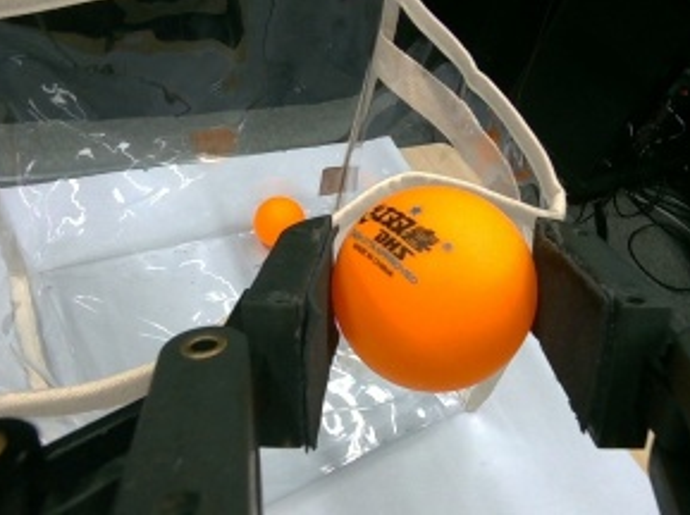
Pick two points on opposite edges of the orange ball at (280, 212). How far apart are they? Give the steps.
Real size ≈ 3.8 cm
Edge pixels: (256, 232), (295, 200)
Apparent size = sqrt((295 - 256)^2 + (232 - 200)^2) = 50 px
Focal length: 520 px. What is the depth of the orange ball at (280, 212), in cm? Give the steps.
Depth = focal length * real size / apparent size = 520 * 3.8 / 50 = 39.5 cm
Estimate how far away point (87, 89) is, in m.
0.280
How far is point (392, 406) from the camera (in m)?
0.349
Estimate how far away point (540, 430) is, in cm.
36.6
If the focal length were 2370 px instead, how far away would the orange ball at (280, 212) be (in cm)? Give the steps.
Depth = focal length * real size / apparent size = 2370 * 3.8 / 50 = 180.1 cm
